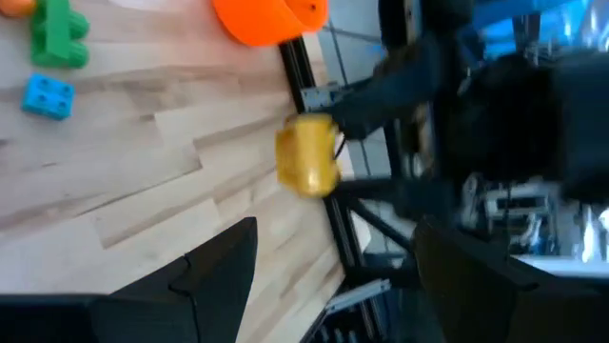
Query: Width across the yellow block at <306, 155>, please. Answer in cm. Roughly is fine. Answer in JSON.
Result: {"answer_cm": 3}
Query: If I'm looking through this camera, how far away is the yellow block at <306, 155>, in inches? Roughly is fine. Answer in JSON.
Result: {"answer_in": 6}
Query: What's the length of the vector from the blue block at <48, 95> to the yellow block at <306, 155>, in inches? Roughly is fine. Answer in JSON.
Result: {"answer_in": 11}
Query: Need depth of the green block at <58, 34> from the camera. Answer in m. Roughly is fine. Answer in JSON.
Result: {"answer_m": 0.29}
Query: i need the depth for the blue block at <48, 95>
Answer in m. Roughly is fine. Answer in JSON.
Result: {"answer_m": 0.28}
